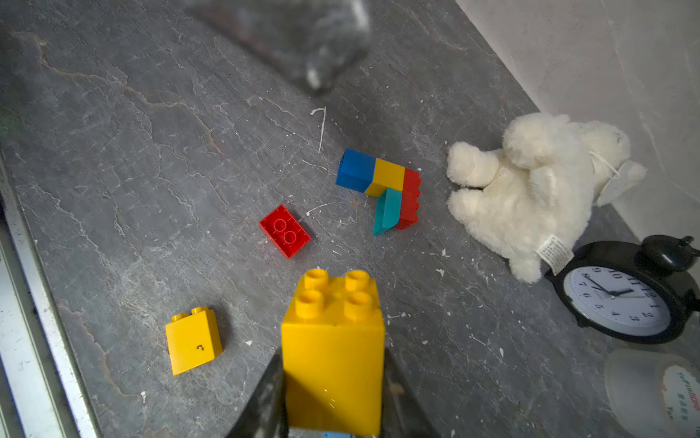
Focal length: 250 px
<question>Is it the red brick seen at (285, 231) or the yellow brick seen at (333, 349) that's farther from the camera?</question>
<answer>the red brick</answer>
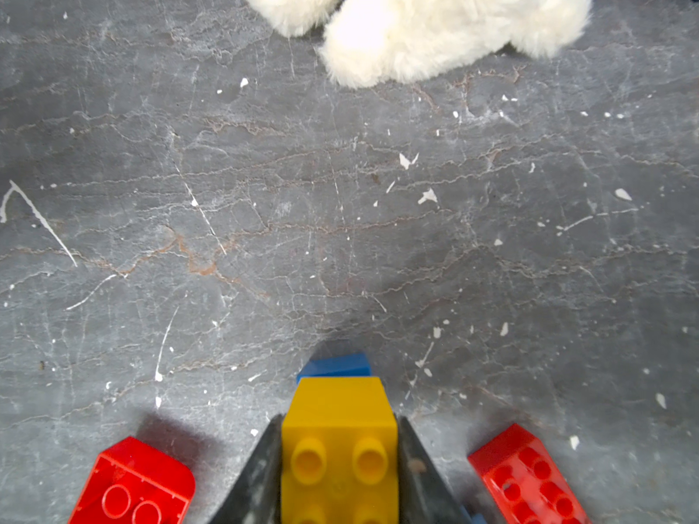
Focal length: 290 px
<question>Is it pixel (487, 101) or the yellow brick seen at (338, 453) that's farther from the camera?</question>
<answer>pixel (487, 101)</answer>
